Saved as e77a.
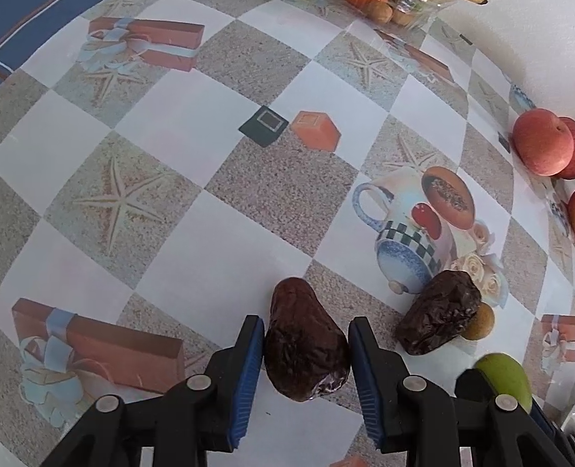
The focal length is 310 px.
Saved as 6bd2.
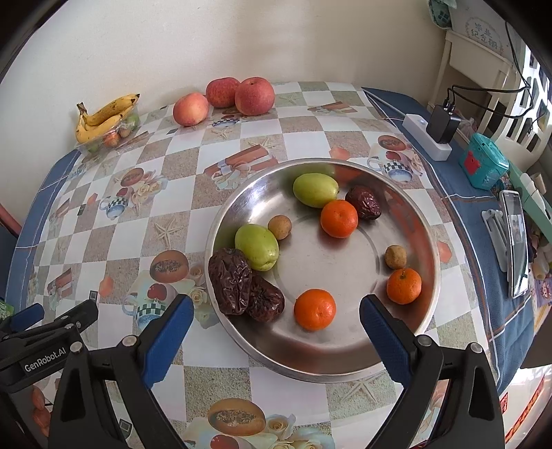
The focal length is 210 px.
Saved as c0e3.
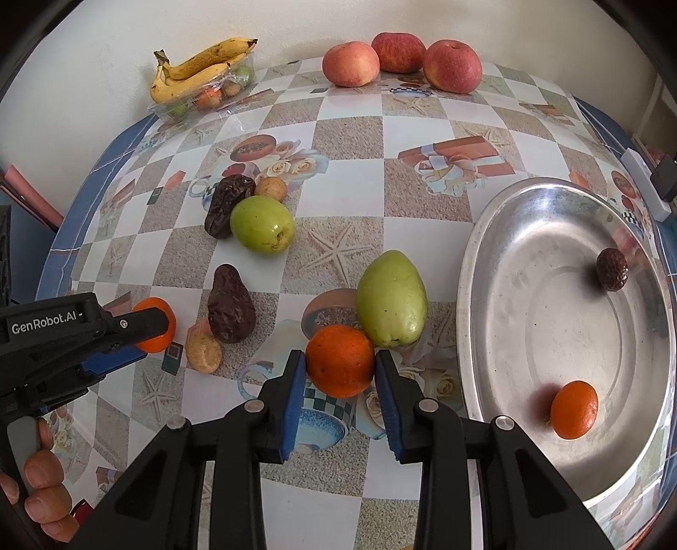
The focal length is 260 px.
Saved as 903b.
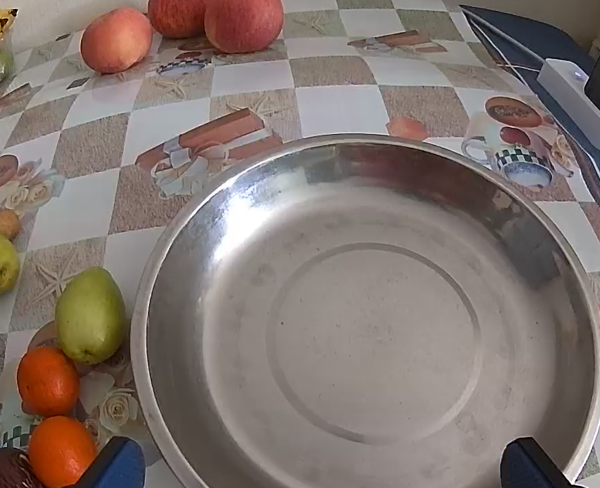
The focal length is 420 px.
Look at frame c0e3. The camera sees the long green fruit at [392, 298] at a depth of 12.2 cm.
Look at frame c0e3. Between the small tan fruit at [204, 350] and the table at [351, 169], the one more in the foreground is the small tan fruit.
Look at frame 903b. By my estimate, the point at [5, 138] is 32.7 cm from the camera.
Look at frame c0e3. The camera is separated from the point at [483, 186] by 17.3 cm.
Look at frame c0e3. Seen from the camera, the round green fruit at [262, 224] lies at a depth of 15.5 cm.
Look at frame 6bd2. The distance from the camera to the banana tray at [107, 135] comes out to 33.4 cm.
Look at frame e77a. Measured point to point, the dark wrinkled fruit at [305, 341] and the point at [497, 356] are 11.2 cm apart.
